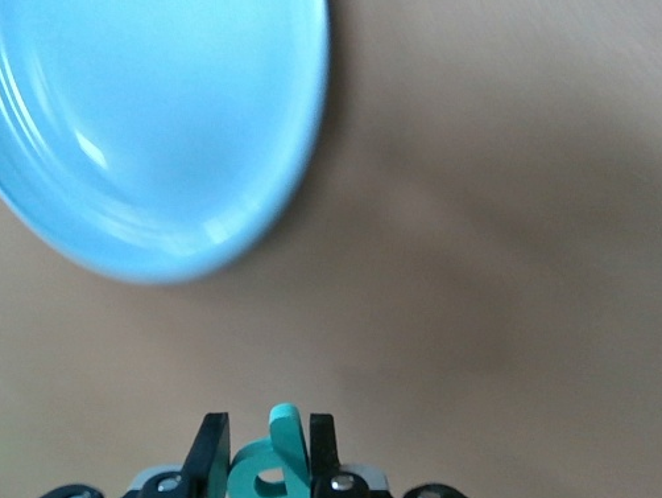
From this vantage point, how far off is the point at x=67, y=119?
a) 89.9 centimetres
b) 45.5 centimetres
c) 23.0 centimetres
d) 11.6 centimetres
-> c
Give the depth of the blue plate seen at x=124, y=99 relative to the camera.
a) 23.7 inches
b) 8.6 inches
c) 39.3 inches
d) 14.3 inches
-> b
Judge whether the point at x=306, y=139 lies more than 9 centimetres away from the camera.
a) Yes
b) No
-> a
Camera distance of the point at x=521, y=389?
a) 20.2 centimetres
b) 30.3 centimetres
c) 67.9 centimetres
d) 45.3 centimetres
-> a
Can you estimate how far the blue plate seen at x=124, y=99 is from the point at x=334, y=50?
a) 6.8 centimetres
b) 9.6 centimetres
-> b
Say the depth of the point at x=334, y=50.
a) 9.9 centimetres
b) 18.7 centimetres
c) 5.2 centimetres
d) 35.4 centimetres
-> b
